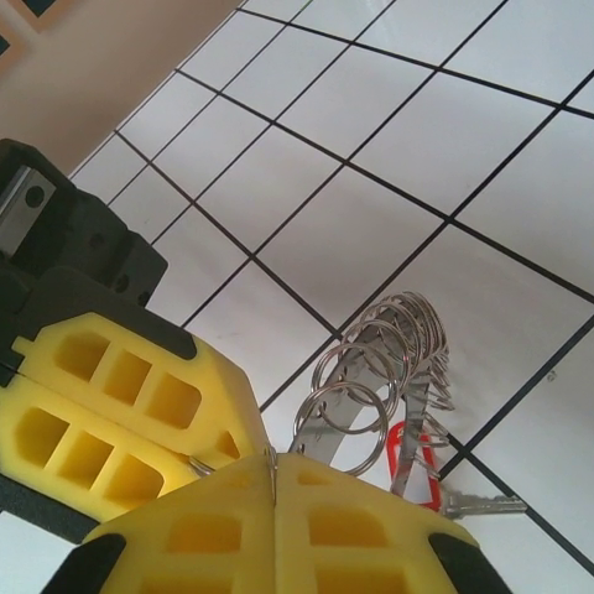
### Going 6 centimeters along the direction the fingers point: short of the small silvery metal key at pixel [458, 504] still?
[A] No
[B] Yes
B

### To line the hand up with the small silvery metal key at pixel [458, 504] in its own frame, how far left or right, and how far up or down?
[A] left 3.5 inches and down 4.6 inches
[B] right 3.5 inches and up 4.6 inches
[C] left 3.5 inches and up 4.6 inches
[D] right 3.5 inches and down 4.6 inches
D

